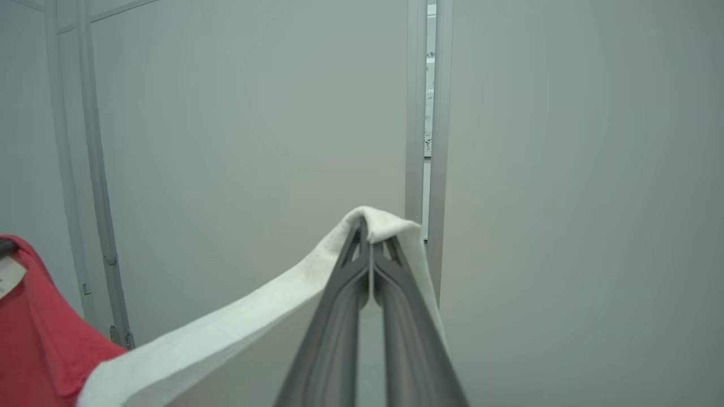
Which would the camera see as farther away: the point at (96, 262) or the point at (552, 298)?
the point at (96, 262)
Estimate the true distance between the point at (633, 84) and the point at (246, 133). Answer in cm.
79 centimeters
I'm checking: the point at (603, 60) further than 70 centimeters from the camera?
no
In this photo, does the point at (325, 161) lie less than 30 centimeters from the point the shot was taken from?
no
